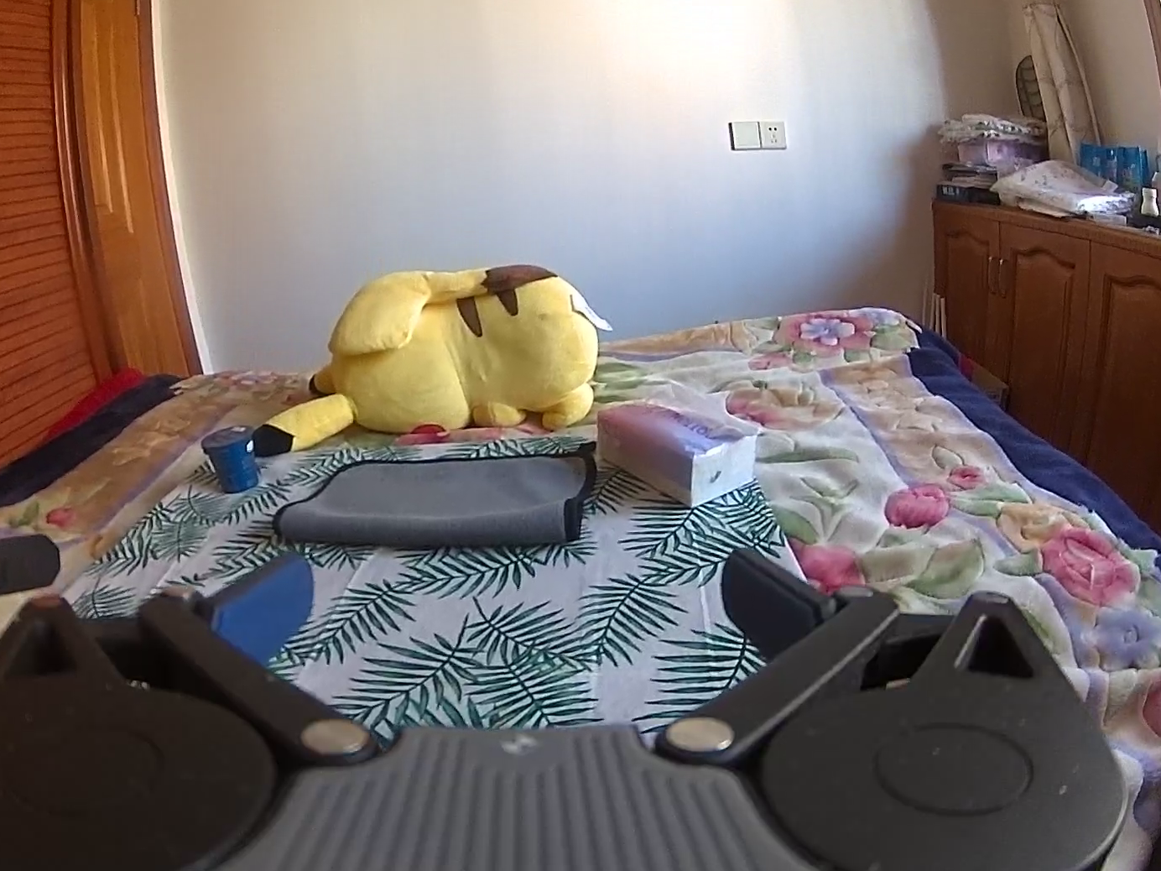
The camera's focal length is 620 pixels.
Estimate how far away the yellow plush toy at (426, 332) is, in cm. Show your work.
Actual size: about 20.9 cm
Endpoints: (421, 272), (435, 424)
Size in pixels = sqrt((435 - 421)^2 + (424 - 272)^2) = 153 px
Distance from the camera = focal length * actual size / size in pixels = 620 * 20.9 / 153 = 84.7 cm
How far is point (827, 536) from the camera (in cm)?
49.8
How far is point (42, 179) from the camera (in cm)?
78.3
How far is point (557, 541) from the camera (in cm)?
50.3
